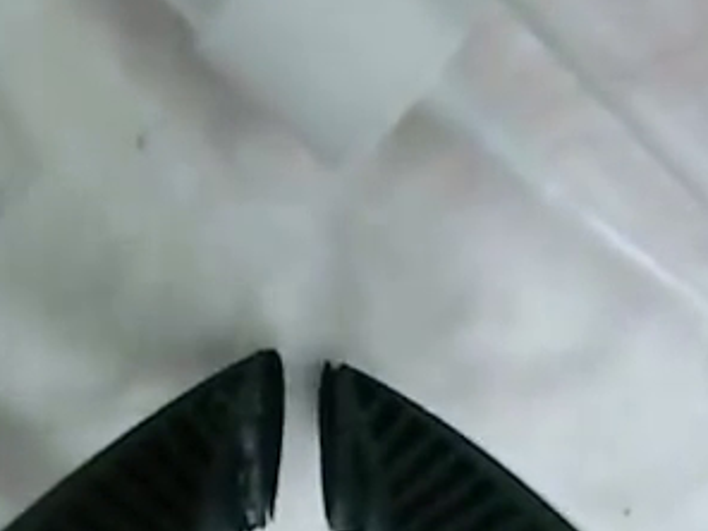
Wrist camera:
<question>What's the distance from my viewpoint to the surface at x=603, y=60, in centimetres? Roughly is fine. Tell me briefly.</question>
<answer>The distance between the lens and the surface at x=603, y=60 is 11 centimetres.</answer>
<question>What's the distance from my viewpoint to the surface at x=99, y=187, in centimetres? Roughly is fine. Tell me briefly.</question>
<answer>The distance between the lens and the surface at x=99, y=187 is 12 centimetres.</answer>
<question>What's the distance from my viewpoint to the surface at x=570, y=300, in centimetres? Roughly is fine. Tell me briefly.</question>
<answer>The distance between the lens and the surface at x=570, y=300 is 12 centimetres.</answer>
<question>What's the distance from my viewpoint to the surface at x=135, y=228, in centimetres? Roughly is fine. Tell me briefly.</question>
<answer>The distance between the lens and the surface at x=135, y=228 is 12 centimetres.</answer>
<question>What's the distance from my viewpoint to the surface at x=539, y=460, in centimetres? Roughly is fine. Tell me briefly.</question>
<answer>The distance between the lens and the surface at x=539, y=460 is 13 centimetres.</answer>
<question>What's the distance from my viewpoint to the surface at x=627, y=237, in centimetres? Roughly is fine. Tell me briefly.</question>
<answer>The distance between the lens and the surface at x=627, y=237 is 12 centimetres.</answer>
